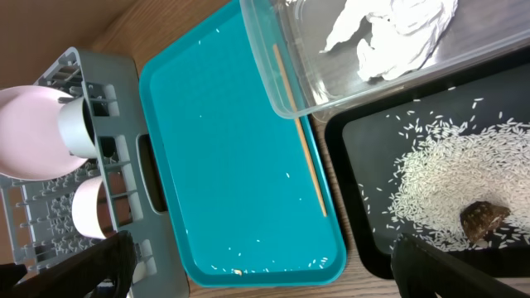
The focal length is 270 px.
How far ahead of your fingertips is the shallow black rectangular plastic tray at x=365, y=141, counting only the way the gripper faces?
22.4 centimeters
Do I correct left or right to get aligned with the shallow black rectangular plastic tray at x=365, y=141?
right
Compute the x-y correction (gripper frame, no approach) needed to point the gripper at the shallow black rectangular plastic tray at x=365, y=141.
right by 12.1 centimeters, down by 5.6 centimeters
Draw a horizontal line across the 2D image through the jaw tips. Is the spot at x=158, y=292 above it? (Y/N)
N
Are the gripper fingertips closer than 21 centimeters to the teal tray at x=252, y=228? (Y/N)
N
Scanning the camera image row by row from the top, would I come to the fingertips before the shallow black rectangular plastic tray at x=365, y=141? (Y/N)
N
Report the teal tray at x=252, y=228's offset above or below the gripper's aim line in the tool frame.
down by 21.3 centimeters
